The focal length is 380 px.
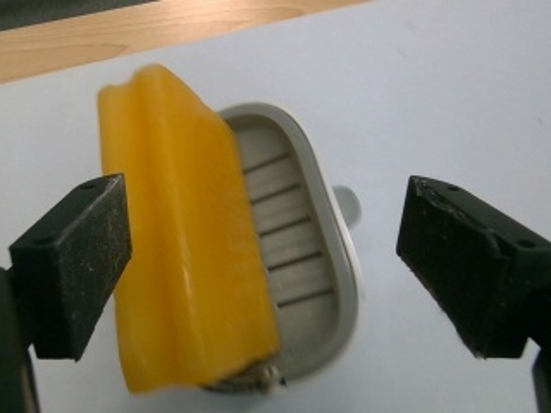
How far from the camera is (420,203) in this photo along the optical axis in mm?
99

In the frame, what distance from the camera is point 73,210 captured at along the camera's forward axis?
78mm

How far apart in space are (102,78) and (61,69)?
0.144 ft

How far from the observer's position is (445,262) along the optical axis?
91mm

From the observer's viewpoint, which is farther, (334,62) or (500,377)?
(334,62)

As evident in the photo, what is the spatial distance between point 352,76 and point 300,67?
3.6 cm

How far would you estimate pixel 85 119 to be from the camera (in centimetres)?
22.4

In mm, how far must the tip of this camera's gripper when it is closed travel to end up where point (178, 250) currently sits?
34

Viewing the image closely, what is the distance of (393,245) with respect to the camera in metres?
0.22

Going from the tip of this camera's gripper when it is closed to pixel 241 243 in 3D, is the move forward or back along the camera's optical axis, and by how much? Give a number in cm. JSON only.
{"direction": "forward", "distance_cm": 5.2}

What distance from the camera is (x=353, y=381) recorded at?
19.6cm

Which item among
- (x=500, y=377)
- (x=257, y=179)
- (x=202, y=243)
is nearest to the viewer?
(x=202, y=243)

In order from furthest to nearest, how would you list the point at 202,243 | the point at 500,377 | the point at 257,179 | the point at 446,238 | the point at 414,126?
the point at 414,126
the point at 500,377
the point at 257,179
the point at 202,243
the point at 446,238

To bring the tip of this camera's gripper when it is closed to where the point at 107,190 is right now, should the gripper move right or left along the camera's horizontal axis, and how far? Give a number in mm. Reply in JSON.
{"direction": "left", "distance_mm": 36}

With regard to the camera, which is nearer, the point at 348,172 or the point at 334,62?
the point at 348,172

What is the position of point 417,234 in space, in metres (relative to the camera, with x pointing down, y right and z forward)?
(0.007, 0.037, 0.102)

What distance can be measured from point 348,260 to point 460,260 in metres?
0.09

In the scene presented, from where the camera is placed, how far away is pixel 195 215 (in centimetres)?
13.1

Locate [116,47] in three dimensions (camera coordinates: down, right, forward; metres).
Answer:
(-0.117, -0.117, 0.265)

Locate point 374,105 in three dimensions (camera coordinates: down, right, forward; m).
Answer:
(-0.067, 0.065, 0.254)

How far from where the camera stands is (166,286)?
117mm

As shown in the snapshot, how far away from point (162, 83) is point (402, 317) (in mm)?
171

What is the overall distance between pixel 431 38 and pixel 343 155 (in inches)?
4.83

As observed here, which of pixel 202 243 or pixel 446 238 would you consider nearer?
pixel 446 238

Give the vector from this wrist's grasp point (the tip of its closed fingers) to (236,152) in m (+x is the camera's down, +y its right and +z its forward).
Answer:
(-0.023, -0.015, 0.080)

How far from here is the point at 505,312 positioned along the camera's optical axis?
78 mm

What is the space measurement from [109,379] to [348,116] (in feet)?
0.68
